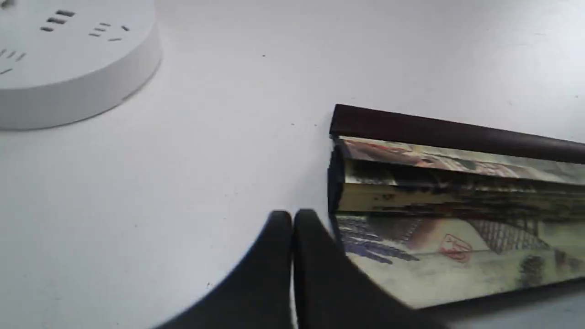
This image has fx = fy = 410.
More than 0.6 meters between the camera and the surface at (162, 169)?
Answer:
no
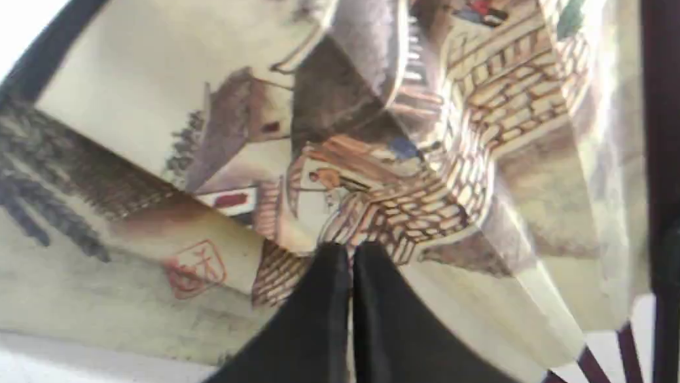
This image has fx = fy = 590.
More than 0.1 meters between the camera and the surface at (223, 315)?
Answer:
yes
